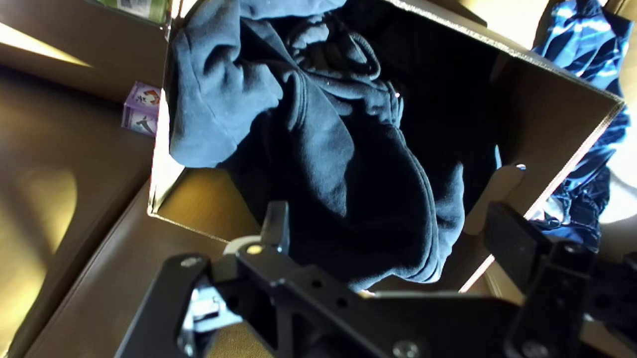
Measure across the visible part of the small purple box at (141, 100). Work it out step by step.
True span ≈ 8.4 cm
Opposite edges: (138, 132), (143, 83)
Apparent span = sqrt((143 - 138)^2 + (132 - 83)^2) = 49 px
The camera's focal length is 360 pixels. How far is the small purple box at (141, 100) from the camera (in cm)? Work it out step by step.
Distance = focal length * true span / apparent span = 360 * 8.4 / 49 = 61.7 cm
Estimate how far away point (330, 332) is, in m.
0.08
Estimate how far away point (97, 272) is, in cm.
43.1
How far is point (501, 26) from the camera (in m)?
0.56
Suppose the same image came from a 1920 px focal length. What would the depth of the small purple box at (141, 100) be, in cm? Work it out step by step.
Distance = focal length * true span / apparent span = 1920 * 8.4 / 49 = 329.1 cm
